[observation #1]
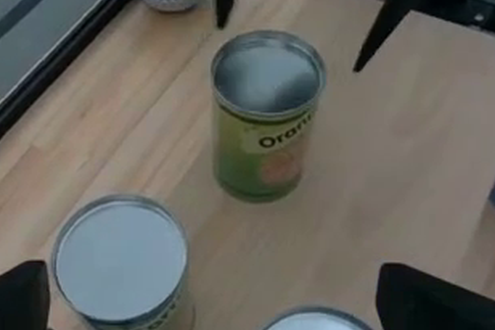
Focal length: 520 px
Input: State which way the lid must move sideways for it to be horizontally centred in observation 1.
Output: Right.
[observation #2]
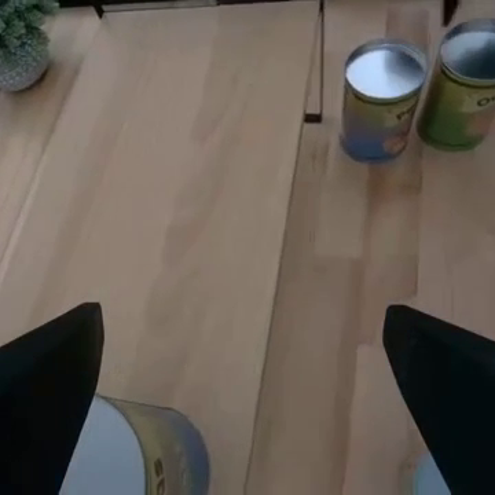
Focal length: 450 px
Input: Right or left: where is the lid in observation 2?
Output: Right.
